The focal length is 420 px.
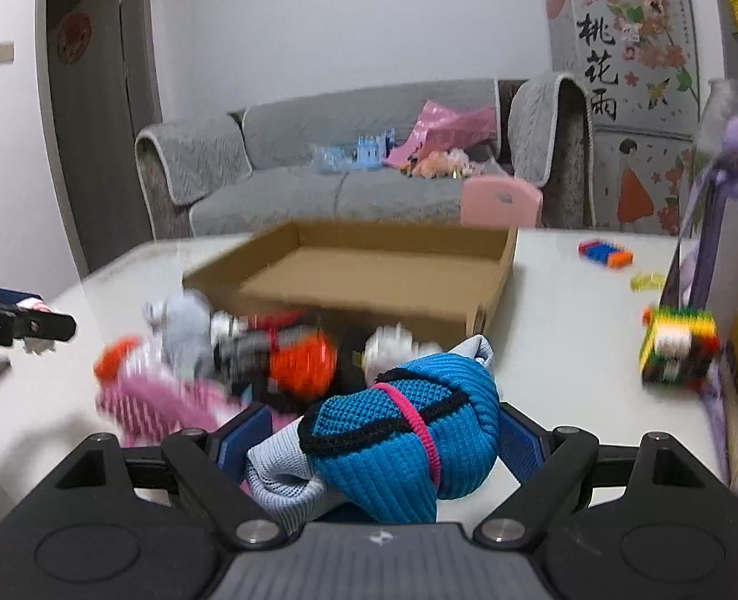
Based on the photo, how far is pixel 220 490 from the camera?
0.07 metres

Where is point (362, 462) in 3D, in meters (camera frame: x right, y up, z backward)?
(-0.002, -0.042, -0.102)

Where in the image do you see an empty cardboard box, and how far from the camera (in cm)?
[367, 279], 47.8 cm

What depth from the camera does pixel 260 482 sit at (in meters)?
0.11

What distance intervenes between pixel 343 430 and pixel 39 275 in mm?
1749

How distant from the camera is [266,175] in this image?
171.2 cm

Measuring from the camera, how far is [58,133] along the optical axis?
6.210ft

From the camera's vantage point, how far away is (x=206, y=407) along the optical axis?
0.655 feet

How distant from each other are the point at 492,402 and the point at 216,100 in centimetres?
220.1

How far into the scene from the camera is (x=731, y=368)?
20.6 cm

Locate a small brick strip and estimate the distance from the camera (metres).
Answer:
(604, 255), 0.453 metres

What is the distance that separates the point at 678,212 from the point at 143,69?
2559 millimetres

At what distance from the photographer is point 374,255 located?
1.782ft

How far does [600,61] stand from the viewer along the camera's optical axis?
1050 millimetres

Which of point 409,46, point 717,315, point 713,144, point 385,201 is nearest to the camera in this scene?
point 717,315

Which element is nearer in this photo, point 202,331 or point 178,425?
point 178,425

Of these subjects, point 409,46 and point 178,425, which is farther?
point 409,46

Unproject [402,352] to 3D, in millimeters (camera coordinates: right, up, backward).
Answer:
(18, -29, -228)

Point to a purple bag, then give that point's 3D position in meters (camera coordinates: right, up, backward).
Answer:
[736, 246], at (0.275, 0.044, -0.221)

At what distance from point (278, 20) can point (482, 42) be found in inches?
37.51
